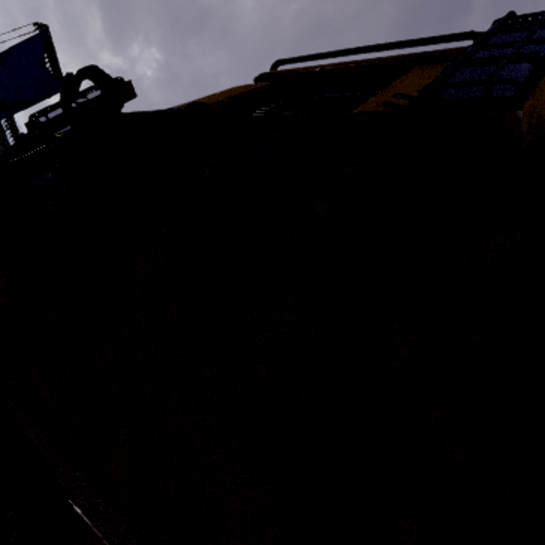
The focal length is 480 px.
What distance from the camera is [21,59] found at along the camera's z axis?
2459cm

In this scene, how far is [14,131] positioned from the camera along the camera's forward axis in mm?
27415

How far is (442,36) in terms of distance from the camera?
200 cm

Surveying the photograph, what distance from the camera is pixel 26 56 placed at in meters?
24.7

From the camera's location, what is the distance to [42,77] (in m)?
26.2
